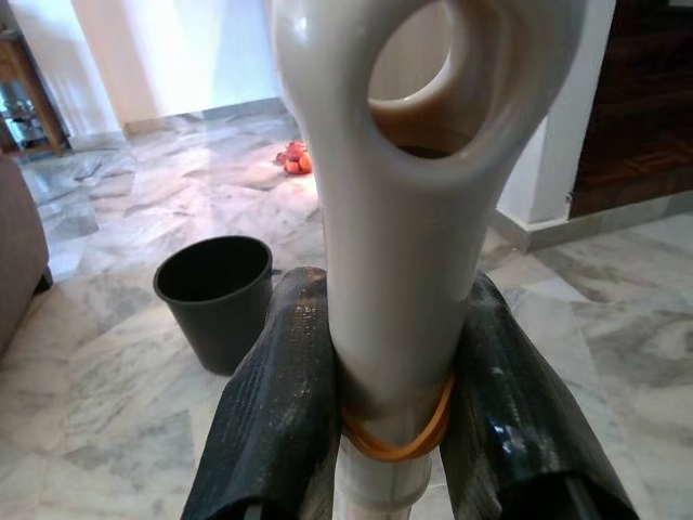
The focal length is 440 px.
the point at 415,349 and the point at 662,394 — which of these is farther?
the point at 662,394

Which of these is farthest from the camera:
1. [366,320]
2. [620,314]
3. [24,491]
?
[620,314]

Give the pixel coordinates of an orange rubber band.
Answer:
[397, 452]

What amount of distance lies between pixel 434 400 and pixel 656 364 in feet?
3.900

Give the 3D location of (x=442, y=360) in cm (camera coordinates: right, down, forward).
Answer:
(1.3, 1.5, 6.4)

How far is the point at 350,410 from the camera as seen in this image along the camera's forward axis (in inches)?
2.73

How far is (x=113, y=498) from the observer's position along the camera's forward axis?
0.898 meters

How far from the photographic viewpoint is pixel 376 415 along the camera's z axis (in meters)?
0.068

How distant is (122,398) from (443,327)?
4.071ft

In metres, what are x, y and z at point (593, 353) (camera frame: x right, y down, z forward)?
(0.584, 0.230, 1.055)

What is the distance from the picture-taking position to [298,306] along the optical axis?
0.235 feet

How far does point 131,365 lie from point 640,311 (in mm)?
1365

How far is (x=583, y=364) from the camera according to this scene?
103.1cm

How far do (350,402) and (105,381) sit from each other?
1.293m

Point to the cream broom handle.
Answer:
(396,272)

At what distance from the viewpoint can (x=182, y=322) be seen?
3.308 feet

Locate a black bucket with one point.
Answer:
(210,298)

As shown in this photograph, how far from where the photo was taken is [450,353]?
65mm

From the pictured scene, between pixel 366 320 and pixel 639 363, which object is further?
pixel 639 363

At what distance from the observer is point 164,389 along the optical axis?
43.61 inches
